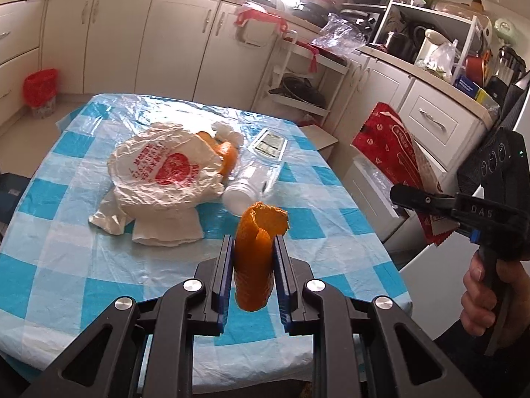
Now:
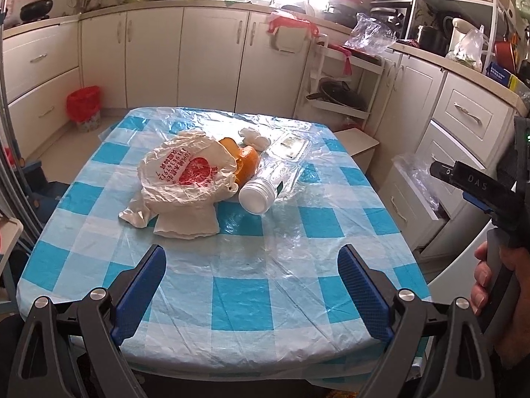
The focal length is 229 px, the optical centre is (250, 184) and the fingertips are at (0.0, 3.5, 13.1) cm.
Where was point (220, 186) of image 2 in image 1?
[206, 186]
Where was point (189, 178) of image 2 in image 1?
[167, 177]
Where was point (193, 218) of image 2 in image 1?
[174, 222]
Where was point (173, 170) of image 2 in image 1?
[148, 167]
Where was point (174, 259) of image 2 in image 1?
[159, 271]
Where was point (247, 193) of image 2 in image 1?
[233, 194]
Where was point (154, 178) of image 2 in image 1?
[127, 176]
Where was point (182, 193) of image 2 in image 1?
[163, 194]
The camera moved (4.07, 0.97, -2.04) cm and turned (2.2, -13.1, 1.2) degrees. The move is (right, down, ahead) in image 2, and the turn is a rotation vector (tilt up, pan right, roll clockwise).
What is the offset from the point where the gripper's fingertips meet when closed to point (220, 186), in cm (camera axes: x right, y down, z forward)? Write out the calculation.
In image 1: (206, 186)
Lens distortion: small
With the camera's turn undone = (206, 186) rotated by (-2.2, 13.1, -1.2) degrees = (259, 195)
Shift in x = 259 − 220 = 39 px
Pixels from centre = 259 − 250 = 9 px
Depth = (focal length × move right − pixels from centre × move ahead) ÷ shift = (229 × 4.07 − 9 × (-2.04)) ÷ 39 = (932.03 − (-18.36)) ÷ 39 = 950.39 ÷ 39 = 24.4 cm
Right of the camera = (x − centre x) × depth ÷ focal length = (220 − 250) × 24.4 ÷ 229 = -3.2 cm
Down from the camera = (y − centre y) × depth ÷ focal length = (186 − 184) × 24.4 ÷ 229 = 0.2 cm
From the fingertips = (right, down, depth) − fingertips = (-3.2, 0.2, 24.4) − (0.0, 3.5, 13.1) = (-3.2, -3.3, 11.3) cm
Between the fingers? no
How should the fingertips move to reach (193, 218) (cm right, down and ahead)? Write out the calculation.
In image 1: (174, 222)
Lens distortion: small
With the camera's turn undone = (174, 222) rotated by (-2.2, 13.1, -1.2) degrees = (229, 230)
Shift in x = 229 − 193 = 36 px
Pixels from centre = 229 − 250 = -21 px
Depth = (focal length × move right − pixels from centre × move ahead) ÷ shift = (229 × 4.07 − (-21) × (-2.04)) ÷ 36 = (932.03 − 42.84) ÷ 36 = 889.19 ÷ 36 = 24.7 cm
Right of the camera ≈ -6.4 cm
Down from the camera ≈ 3.8 cm
From the fingertips = (right, down, depth) − fingertips = (-6.4, 3.8, 24.7) − (0.0, 3.5, 13.1) = (-6.4, 0.3, 11.6) cm
Between the fingers? no
